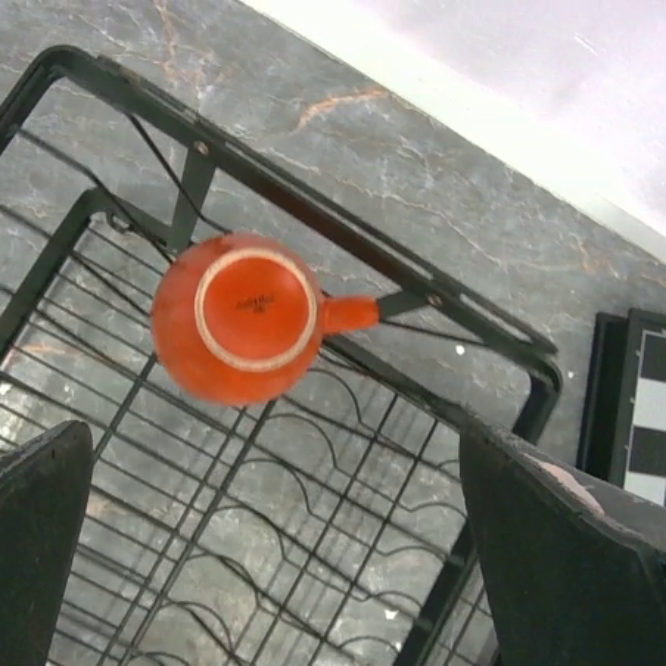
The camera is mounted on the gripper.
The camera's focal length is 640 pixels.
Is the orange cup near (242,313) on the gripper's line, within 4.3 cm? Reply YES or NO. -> YES
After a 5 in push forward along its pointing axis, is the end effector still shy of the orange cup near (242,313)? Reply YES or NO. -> NO
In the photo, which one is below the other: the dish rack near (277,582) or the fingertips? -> In the photo, the dish rack near (277,582) is below the fingertips.
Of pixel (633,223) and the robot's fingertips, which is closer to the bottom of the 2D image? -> The robot's fingertips are closer to the bottom edge than pixel (633,223).
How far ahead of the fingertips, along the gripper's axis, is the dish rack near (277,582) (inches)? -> Close to 2.9 in.
